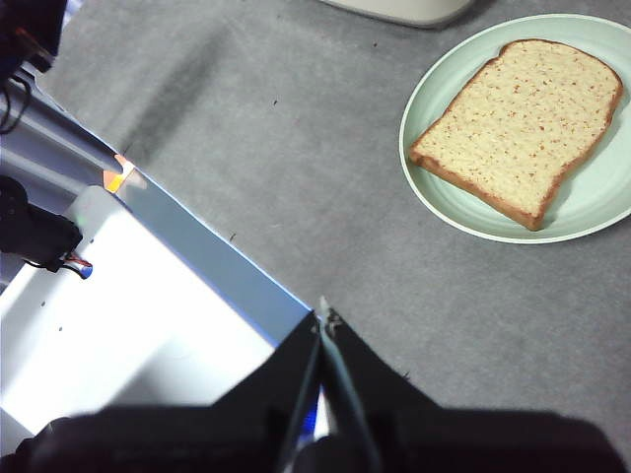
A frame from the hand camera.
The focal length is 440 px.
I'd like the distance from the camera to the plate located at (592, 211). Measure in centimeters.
31.9 cm
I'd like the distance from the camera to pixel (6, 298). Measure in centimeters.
54.9 cm
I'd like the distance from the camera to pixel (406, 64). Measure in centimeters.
43.2 cm
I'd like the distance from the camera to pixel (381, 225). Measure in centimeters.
38.8 cm
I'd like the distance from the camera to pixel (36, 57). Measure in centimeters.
40.1 cm
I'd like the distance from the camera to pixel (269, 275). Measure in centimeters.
41.5 cm
